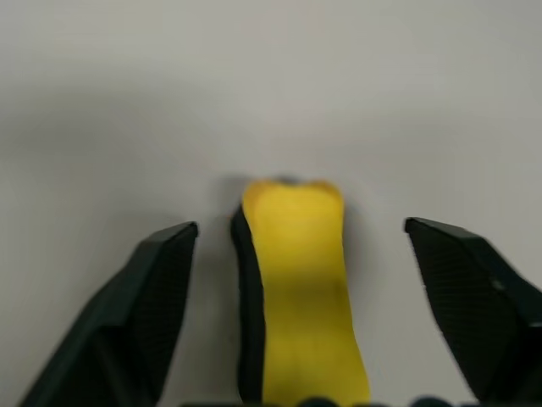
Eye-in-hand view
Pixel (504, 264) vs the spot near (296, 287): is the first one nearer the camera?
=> yes
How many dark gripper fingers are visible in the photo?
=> There are two dark gripper fingers visible.
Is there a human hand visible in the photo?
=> No, there is no human hand visible in the photo.
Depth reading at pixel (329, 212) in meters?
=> 0.119
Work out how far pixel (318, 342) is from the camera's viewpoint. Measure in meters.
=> 0.103
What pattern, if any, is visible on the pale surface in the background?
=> Plain, with no distinct pattern
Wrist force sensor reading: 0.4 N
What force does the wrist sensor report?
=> 0.4 N
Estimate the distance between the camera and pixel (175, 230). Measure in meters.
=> 0.091
